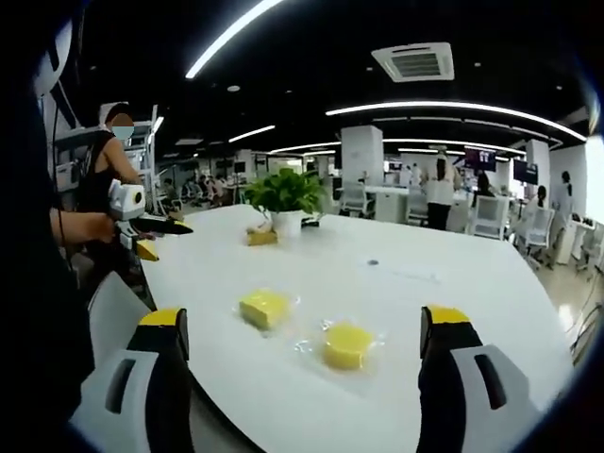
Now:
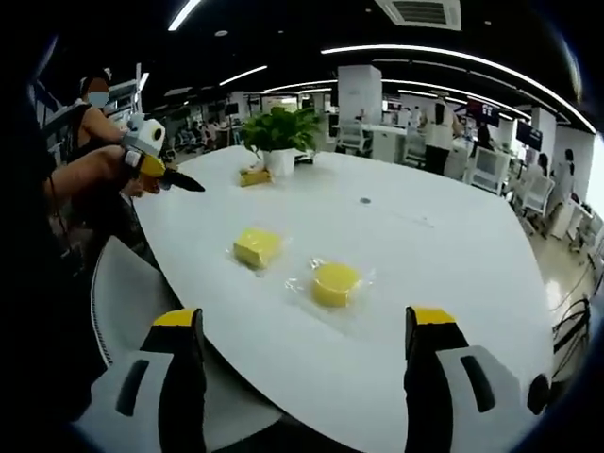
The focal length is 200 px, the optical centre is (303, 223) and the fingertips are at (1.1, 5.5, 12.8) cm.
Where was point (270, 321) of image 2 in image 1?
[278, 382]
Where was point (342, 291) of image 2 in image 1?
[355, 352]
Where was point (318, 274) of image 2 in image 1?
[329, 335]
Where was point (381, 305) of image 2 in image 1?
[395, 364]
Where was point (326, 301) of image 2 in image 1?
[338, 363]
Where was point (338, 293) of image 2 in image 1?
[351, 355]
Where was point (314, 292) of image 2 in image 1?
[326, 354]
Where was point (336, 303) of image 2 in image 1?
[349, 365]
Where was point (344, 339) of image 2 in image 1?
[358, 399]
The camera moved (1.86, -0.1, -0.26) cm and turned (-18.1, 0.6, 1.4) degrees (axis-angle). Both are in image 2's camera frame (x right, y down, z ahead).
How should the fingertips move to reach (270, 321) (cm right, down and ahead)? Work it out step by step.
Same point in image 1: (278, 382)
Lens distortion: too large to triangulate
Depth: about 30.1 cm
Right of the camera: about -5.5 cm
Down from the camera: about 16.3 cm
From the fingertips = (right, down, depth) - fingertips = (-5.5, 16.3, 30.1) - (1.1, 5.5, 12.8) = (-6.6, 10.8, 17.3) cm
Would closing now pinch that exact spot? no
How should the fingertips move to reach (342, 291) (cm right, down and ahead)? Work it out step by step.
Same point in image 1: (355, 352)
Lens distortion: too large to triangulate
Depth: about 30.5 cm
Right of the camera: about 6.2 cm
Down from the camera: about 10.9 cm
From the fingertips = (right, down, depth) - fingertips = (6.2, 10.9, 30.5) - (1.1, 5.5, 12.8) = (5.1, 5.4, 17.7) cm
Would closing now pinch that exact spot? no
